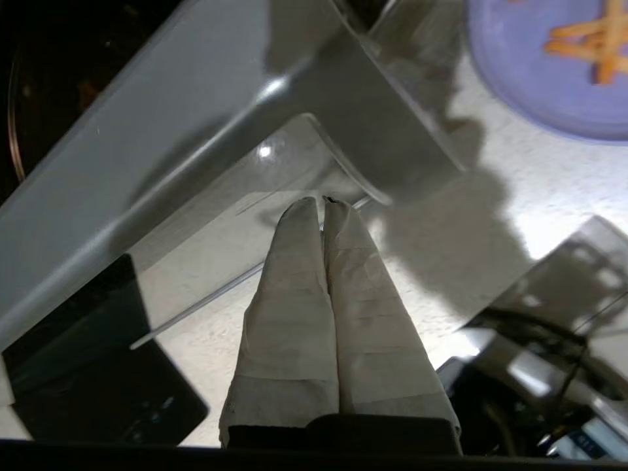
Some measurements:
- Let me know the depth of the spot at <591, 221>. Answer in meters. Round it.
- 0.31m
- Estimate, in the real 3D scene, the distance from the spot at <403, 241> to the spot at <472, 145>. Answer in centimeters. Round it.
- 9cm
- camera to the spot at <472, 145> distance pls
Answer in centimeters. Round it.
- 32cm
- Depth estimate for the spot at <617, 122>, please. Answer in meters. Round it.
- 0.29m
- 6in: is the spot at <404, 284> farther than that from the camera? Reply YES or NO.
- YES
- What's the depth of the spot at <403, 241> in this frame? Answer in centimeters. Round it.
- 35cm
